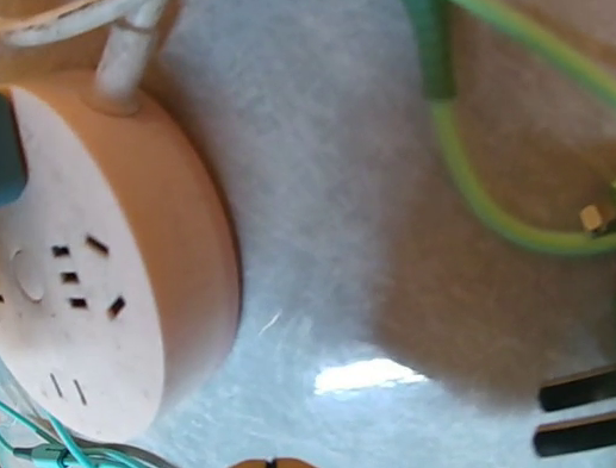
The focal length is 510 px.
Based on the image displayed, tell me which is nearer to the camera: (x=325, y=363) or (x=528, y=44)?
(x=528, y=44)

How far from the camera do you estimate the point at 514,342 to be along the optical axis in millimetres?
91

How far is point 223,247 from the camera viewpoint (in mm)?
109

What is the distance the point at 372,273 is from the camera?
101mm

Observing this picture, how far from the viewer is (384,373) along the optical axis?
0.107 meters

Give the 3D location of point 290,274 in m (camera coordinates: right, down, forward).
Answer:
(-0.004, 0.009, 0.111)

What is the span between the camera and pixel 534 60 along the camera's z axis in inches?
2.89

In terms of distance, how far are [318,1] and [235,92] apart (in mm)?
27

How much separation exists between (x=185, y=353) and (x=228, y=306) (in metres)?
0.015

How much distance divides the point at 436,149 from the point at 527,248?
0.94 inches

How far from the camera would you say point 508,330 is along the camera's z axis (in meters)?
0.091

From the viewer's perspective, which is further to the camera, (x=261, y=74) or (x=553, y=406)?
(x=261, y=74)

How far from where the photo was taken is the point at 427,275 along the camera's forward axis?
96 mm

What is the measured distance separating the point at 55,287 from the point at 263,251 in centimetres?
5.1

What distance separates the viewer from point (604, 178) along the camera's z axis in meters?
0.074

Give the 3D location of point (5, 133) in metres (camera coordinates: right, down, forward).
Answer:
(-0.065, -0.021, 0.092)

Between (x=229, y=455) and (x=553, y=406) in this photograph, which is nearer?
(x=553, y=406)
